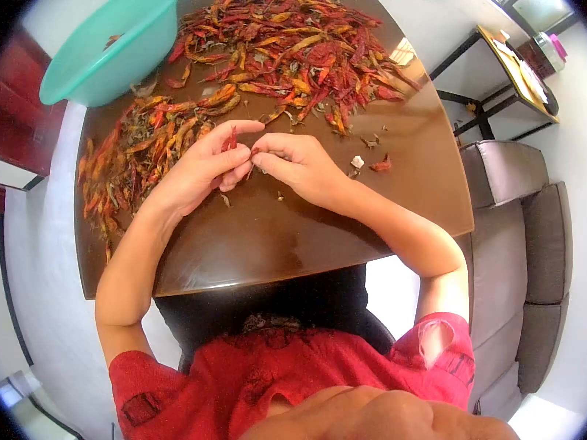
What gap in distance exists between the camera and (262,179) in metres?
0.32

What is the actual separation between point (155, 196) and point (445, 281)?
1.307 feet

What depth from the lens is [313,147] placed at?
0.24m

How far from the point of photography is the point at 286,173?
0.793ft

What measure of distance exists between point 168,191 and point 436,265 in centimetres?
36.2

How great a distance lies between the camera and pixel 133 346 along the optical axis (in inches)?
8.47

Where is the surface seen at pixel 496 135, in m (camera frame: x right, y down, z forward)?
(1.680, -0.719, 1.193)

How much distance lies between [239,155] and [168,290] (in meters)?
0.23

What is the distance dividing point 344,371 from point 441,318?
145 mm

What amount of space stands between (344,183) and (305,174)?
0.05 m

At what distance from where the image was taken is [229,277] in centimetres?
31.6

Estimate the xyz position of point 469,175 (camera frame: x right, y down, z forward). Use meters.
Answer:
(0.686, -0.179, 0.673)

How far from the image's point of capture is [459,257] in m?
0.28

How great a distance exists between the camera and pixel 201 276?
1.003 ft

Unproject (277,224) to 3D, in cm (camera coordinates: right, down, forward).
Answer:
(-2.3, 0.7, 33.0)

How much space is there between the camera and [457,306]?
241 millimetres

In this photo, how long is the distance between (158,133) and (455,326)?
500mm

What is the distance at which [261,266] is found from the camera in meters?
0.33
